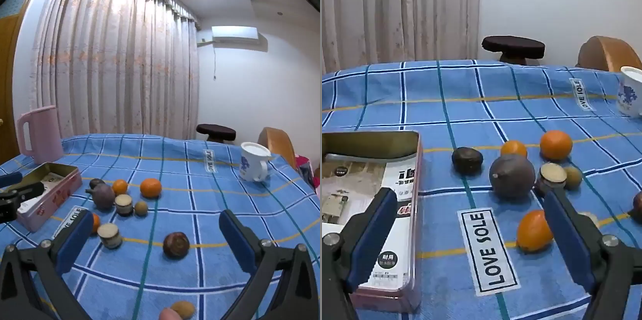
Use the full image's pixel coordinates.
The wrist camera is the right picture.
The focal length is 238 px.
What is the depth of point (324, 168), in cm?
27.4
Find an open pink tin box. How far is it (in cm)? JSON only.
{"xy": [374, 291], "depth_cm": 11.8}
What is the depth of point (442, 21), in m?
1.948
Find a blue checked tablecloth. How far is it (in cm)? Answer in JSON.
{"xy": [450, 317], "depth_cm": 13.9}
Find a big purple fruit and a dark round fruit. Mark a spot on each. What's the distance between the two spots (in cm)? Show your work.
Big purple fruit: pixel (511, 176), depth: about 23.5 cm
Dark round fruit: pixel (466, 160), depth: about 28.2 cm
Difference across the image: about 4.7 cm
Depth difference = 28.2 - 23.5 = 4.7 cm
Distance = sqrt(difference across the image^2 + depth difference^2) = sqrt(4.7^2 + 4.7^2) = 6.6 cm
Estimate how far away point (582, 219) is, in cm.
8.3
